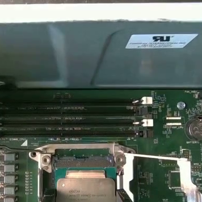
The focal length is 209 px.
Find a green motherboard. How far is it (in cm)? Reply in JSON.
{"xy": [157, 169], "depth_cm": 20.2}
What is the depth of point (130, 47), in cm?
10.9
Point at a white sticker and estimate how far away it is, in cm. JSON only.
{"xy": [161, 40], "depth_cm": 10.0}
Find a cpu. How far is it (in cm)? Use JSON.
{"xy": [85, 198], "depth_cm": 14.5}
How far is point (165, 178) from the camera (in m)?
0.201
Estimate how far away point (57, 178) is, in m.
0.150
